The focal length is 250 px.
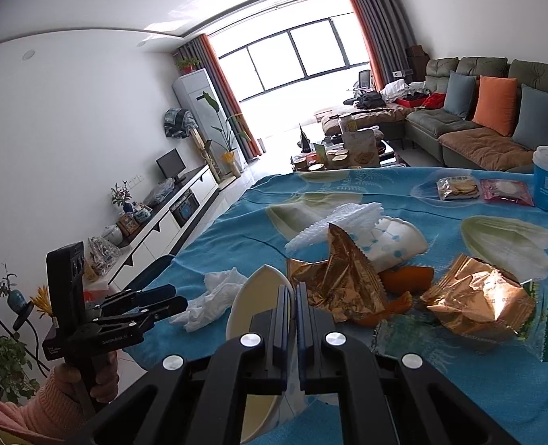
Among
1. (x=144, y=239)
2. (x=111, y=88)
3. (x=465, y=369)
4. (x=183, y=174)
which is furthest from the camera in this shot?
(x=183, y=174)

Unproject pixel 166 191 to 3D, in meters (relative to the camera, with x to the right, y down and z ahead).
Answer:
(-1.154, -0.339, 2.467)

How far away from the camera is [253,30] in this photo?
11.325 feet

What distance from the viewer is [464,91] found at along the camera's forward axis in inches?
52.80

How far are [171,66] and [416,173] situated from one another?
166.32 inches

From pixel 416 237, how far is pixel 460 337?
101 millimetres

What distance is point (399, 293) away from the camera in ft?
0.66

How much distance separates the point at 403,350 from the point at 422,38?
390.3 centimetres

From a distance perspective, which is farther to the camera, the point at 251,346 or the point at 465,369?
the point at 465,369

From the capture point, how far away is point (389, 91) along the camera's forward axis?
2469 mm

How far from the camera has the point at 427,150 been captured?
1.65m

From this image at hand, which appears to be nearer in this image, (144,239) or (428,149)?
(428,149)

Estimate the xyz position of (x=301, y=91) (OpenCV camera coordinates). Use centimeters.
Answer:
(53.3, -269.9, 456.3)

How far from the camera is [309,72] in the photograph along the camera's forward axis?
435.5cm

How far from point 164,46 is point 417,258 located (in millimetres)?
4140

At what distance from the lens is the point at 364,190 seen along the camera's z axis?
385mm

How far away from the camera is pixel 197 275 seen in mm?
352

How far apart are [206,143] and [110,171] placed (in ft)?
5.06

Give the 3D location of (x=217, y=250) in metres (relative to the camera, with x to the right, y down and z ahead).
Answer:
(-0.093, 0.045, 0.400)

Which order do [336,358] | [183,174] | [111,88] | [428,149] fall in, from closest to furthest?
[336,358]
[428,149]
[111,88]
[183,174]

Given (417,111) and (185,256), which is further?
(417,111)

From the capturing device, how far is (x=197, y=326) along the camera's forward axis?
257mm

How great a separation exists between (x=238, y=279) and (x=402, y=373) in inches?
9.47
